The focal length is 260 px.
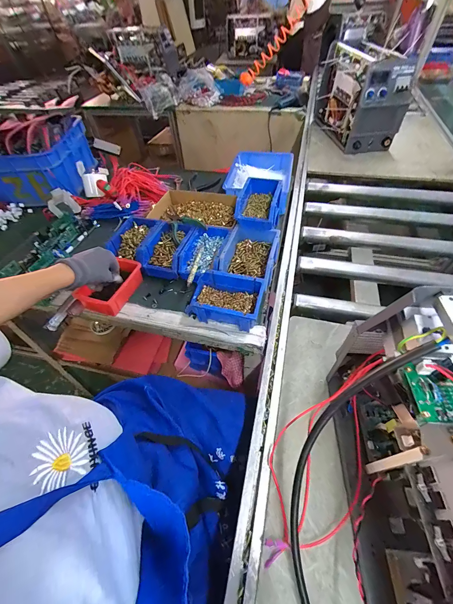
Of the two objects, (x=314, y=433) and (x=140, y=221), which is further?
(x=140, y=221)

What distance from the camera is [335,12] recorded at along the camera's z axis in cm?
183.4

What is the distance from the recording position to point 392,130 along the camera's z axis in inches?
42.27

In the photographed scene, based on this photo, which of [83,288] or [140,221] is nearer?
[83,288]

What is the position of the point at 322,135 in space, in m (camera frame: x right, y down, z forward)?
(0.451, -0.786, 1.219)

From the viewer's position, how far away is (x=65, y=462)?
0.214 metres

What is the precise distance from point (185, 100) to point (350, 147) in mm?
1105

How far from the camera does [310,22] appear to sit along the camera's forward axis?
184.1cm

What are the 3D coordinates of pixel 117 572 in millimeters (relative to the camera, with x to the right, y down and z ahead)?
(-97, 240, 229)

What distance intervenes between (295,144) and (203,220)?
3.614 feet

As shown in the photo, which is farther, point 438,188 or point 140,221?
point 438,188

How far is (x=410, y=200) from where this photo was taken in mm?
1027

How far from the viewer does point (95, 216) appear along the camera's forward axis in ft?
2.772

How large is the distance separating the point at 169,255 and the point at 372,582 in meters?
0.686

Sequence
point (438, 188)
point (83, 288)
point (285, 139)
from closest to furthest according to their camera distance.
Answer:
point (83, 288), point (438, 188), point (285, 139)

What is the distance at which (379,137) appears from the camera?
1095mm

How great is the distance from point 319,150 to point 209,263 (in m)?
0.858

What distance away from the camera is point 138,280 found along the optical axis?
64.4 cm

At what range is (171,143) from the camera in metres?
2.233

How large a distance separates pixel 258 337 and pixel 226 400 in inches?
6.59

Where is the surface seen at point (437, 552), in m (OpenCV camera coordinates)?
(0.218, 0.258, 0.266)

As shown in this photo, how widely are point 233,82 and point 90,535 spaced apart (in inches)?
81.45

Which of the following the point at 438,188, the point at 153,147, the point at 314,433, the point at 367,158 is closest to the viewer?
the point at 314,433
